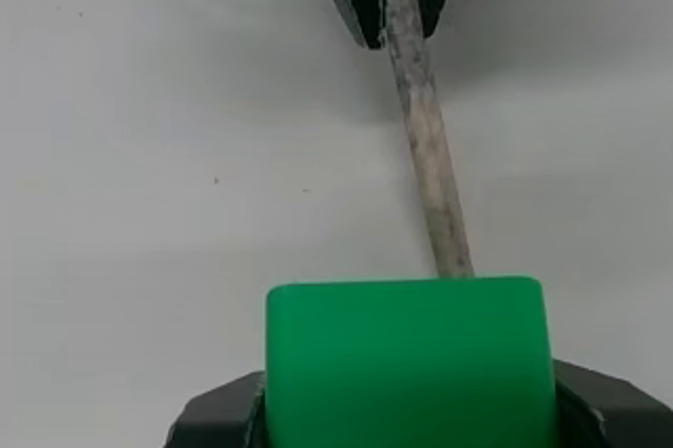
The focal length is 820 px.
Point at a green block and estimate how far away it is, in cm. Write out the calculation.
Position in the image: (417, 423)
Edge pixels: (267, 434), (555, 420)
Size in the image = sqrt((555 - 267)^2 + (434 - 420)^2) = 288 px
Real size ≈ 2.7 cm
Distance = focal length * real size / size in the image = 820 * 2.7 / 288 = 7.7 cm
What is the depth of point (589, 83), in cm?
11.4
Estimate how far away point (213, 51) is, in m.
0.124
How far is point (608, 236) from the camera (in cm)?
10.9
